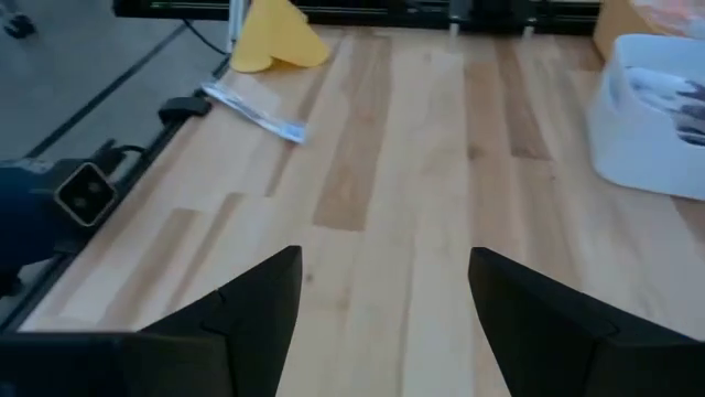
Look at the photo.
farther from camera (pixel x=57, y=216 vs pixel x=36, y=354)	pixel x=57, y=216
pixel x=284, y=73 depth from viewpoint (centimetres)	48
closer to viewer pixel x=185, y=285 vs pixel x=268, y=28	pixel x=185, y=285
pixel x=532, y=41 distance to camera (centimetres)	52
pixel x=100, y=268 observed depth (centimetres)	29
